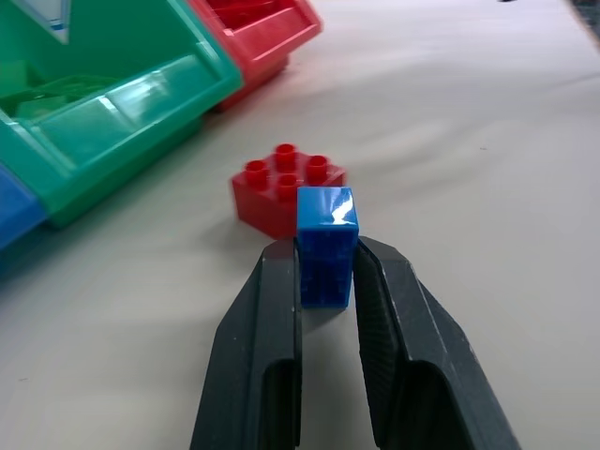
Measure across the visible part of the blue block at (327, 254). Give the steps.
True span ≈ 3.7 cm
Endpoints: (327, 187), (327, 307)
Span in the image = 307 − 187 = 120 px
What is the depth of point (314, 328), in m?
0.11
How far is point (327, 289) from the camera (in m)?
0.11
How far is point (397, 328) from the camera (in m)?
0.06
